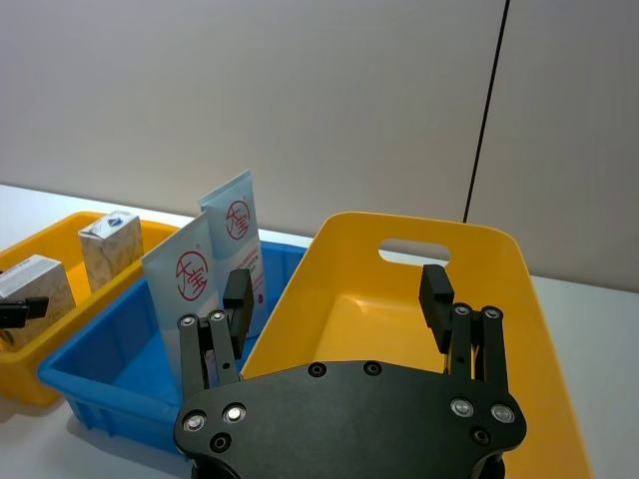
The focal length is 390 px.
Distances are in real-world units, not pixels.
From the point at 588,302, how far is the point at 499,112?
273 mm

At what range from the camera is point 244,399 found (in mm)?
115

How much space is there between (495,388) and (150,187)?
71.8cm

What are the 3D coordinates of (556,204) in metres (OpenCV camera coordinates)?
(0.305, -0.044, 0.505)

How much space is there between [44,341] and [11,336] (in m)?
0.045

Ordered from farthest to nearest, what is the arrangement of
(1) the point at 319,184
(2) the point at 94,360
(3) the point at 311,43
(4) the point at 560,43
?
1. (1) the point at 319,184
2. (3) the point at 311,43
3. (4) the point at 560,43
4. (2) the point at 94,360

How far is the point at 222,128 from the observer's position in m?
0.605

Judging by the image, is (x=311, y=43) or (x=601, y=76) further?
(x=311, y=43)

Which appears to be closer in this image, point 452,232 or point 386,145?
point 452,232

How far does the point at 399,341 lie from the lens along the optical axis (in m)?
0.448

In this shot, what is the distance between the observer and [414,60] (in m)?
0.473

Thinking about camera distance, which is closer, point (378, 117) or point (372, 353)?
point (372, 353)

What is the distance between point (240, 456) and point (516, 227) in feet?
1.735

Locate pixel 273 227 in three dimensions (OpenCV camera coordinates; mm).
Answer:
(-83, -19, 675)

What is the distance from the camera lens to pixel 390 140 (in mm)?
533

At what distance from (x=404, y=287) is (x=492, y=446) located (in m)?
0.387

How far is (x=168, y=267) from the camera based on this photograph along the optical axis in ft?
0.934

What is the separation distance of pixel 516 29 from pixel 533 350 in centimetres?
35.1

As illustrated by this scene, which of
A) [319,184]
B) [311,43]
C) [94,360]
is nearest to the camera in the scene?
[94,360]

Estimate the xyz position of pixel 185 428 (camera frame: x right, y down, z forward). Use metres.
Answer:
(-0.038, 0.053, 0.107)

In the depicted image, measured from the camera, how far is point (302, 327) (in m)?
0.379

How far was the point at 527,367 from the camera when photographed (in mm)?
274

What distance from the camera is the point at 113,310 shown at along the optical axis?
1.248ft
